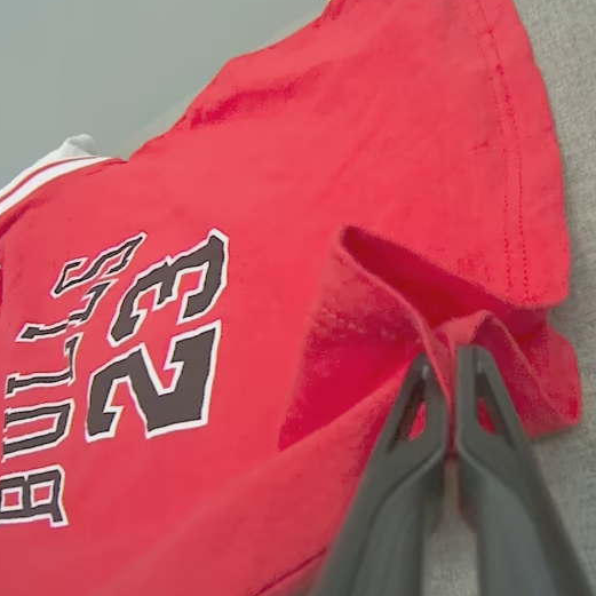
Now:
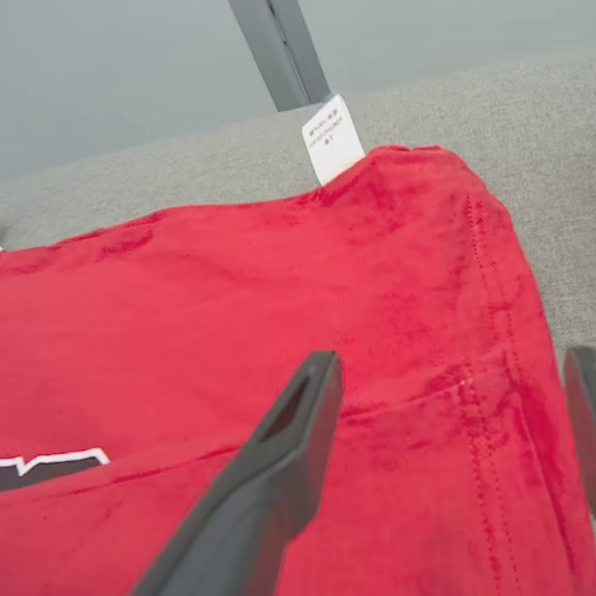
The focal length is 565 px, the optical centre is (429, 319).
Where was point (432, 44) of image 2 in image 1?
out of view
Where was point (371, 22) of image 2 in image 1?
out of view
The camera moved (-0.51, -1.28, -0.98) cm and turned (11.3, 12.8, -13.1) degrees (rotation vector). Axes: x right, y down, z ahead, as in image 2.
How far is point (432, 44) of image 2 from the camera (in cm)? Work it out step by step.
Same point in image 1: out of view, so can't triangulate
Depth by eye ~ 66.2 cm
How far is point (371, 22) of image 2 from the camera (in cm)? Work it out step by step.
Same point in image 1: out of view, so can't triangulate
Depth by eye ~ 64.6 cm
